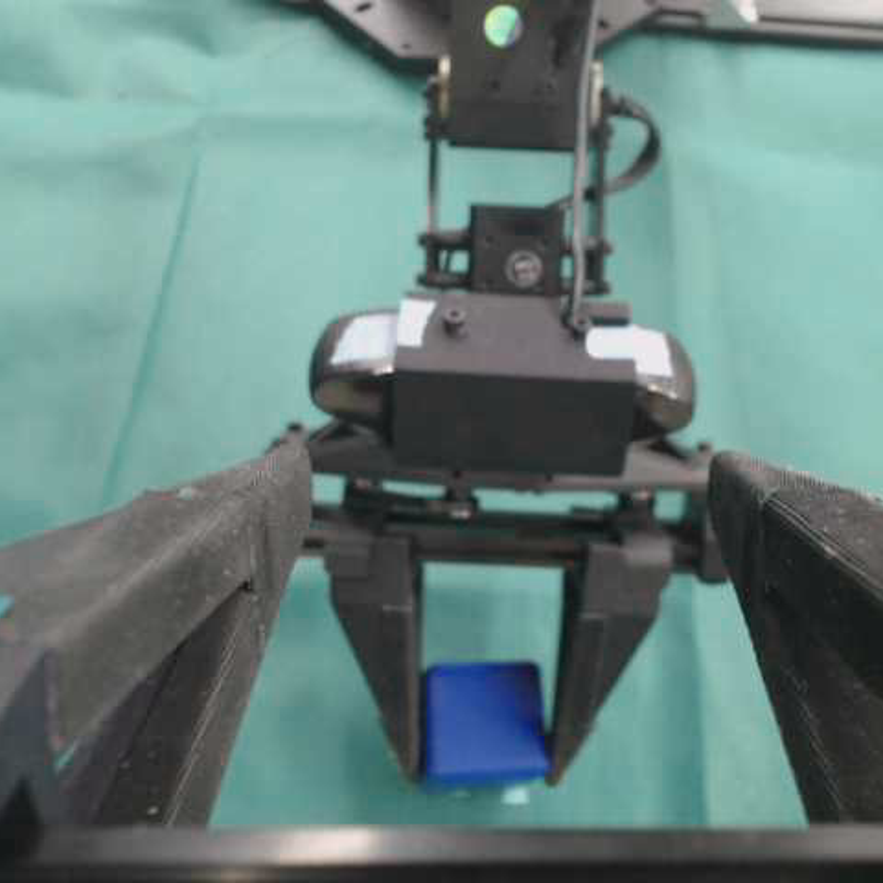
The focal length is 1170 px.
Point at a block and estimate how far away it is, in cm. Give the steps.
Position in the image: (482, 723)
Endpoints: (482, 662), (485, 787)
Size in pixels = sqrt((485 - 482)**2 + (787 - 662)**2) = 125 px
True size ~ 4.2 cm
Depth = focal length * true size / size in pixels = 1170 * 4.2 / 125 = 39.3 cm
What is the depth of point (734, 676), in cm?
45.6
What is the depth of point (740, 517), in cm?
15.1
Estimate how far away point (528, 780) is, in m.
0.396
